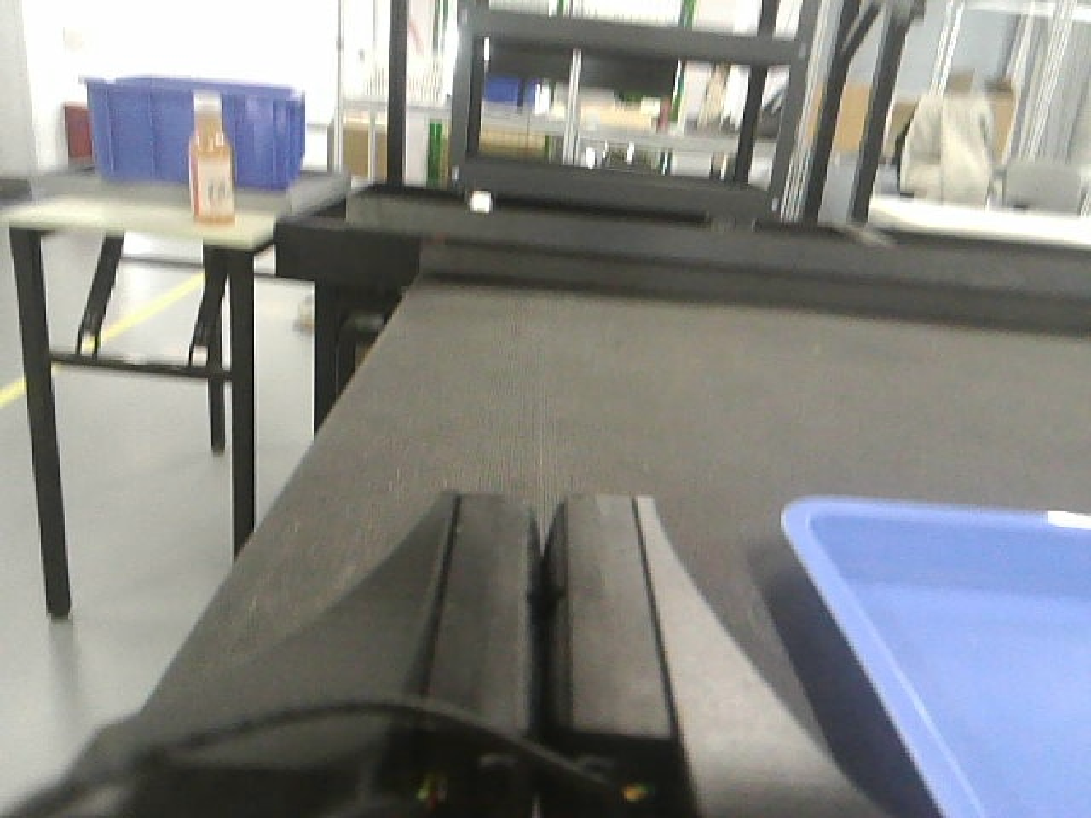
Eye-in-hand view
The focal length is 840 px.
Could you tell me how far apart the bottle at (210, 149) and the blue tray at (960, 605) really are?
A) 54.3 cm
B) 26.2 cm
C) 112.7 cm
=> C
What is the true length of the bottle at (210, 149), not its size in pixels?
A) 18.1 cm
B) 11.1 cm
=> A
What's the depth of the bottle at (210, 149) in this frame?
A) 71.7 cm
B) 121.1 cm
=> B
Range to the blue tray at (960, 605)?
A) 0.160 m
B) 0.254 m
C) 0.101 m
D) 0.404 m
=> D
